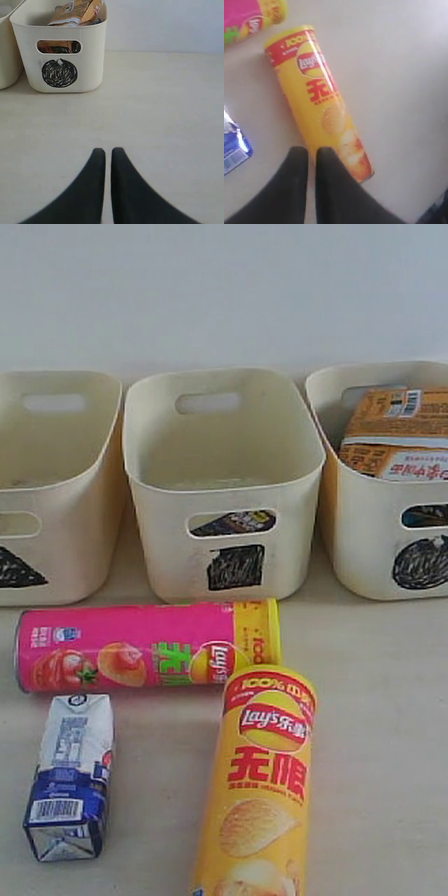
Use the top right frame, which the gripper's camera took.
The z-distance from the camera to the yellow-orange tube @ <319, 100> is 0.410 metres.
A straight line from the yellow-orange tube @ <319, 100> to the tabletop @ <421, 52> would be 0.249 metres long.
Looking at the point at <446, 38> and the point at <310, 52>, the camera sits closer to the point at <310, 52>.
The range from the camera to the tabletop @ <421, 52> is 0.572 metres.
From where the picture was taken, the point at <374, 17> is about 0.546 metres away.
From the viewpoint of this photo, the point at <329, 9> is 0.512 metres away.
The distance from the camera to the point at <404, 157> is 0.514 metres.
